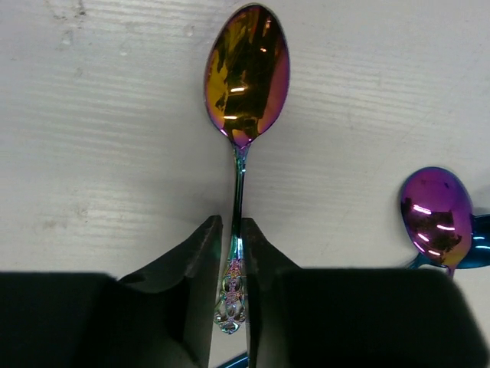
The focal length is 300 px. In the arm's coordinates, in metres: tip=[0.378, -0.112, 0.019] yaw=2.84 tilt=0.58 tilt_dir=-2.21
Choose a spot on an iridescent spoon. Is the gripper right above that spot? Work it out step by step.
Iridescent spoon: pixel (434, 201)
Spot straight below the gripper: (230, 221)
Gap right in the image: about 0.105 m
Gap up in the image: about 0.009 m
Image right, in the arm's axes = (cos(yaw), sin(yaw)) = (cos(2.84), sin(2.84)) = (-0.955, 0.297)
Image up, in the arm's axes = (-sin(yaw), cos(yaw)) = (-0.297, -0.955)
Move = gap right * image right + gap up * image up = 0.105 * (-0.955, 0.297) + 0.009 * (-0.297, -0.955) = (-0.103, 0.023) m
New position = tip + move = (0.378, -0.112) + (-0.103, 0.023) = (0.275, -0.089) m
Length of the move = sqrt((-0.103)^2 + 0.023^2) = 0.106 m
Lined up (within 0.02 m)? 0.106 >= 0.02, so no
